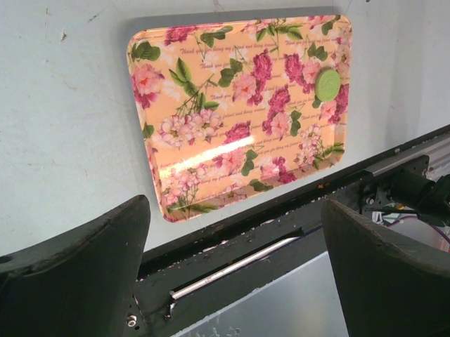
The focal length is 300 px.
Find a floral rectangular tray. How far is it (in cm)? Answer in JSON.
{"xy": [242, 124], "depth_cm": 37.5}
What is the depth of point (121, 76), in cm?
29.4
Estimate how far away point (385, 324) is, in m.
0.09
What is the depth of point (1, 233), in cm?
28.5
